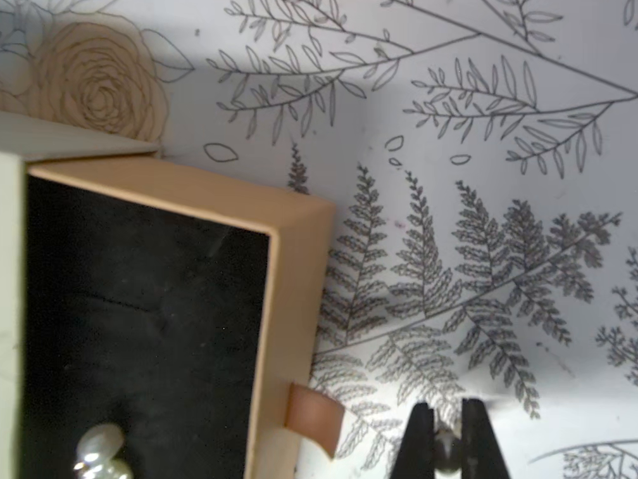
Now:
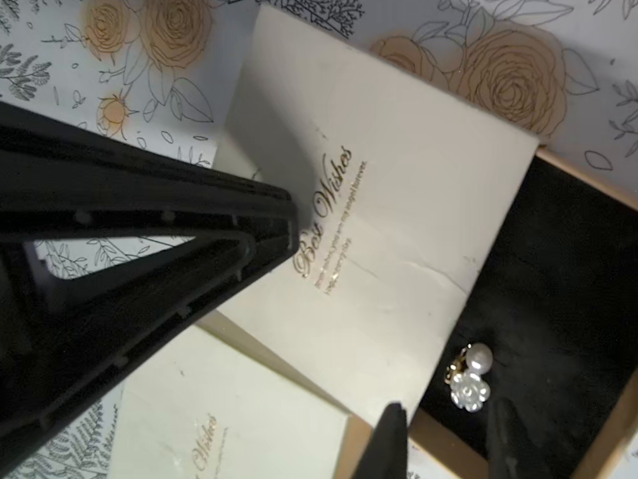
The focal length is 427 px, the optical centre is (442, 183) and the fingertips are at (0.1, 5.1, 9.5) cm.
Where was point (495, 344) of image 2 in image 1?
[128, 416]
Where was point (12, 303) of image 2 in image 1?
out of view
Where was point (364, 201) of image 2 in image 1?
out of view
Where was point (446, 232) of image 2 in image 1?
out of view
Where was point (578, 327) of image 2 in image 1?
[206, 363]
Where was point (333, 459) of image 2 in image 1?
out of view
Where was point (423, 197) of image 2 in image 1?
out of view
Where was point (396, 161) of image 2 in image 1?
out of view
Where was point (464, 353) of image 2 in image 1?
[80, 445]
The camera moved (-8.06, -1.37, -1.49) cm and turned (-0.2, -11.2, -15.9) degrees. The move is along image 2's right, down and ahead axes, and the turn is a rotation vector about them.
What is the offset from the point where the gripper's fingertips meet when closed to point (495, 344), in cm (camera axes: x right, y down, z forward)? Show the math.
Match in image 1: (128, 416)
Lens distortion: small
Without the rotation = (128, 416) rotated by (0.2, 11.2, 15.9) degrees = (198, 314)
Disparity in x = 198 - 495 = -297 px
Pixels from centre = 198 - 442 = -244 px
Depth = (focal length × move right - pixels from centre × move ahead) / disparity = (427 × (-8.06) - (-244) × (-1.49)) / (-297) = (-3441.62 - 363.56) / (-297) = -3805.18 / (-297) = 12.8 cm
Right of the camera ≈ 1.6 cm
Down from the camera ≈ 4.5 cm
Offset = (right, down, depth) - fingertips = (1.6, 4.5, 12.8) - (0.1, 5.1, 9.5) = (1.5, -0.6, 3.3) cm
Between the fingers? no
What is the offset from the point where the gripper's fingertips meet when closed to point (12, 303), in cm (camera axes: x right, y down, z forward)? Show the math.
Match in image 1: out of view, so can't triangulate
Depth ≈ 8.3 cm
Right of the camera = (x - centre x) × depth / focal length = (12 - 442) × 8.3 / 427 = -8.4 cm
Down from the camera = (y - centre y) × depth / focal length = (303 - 183) × 8.3 / 427 = 2.3 cm
Offset = (right, down, depth) - fingertips = (-8.4, 2.3, 8.3) - (0.1, 5.1, 9.5) = (-8.5, -2.8, -1.2) cm
Between the fingers? no
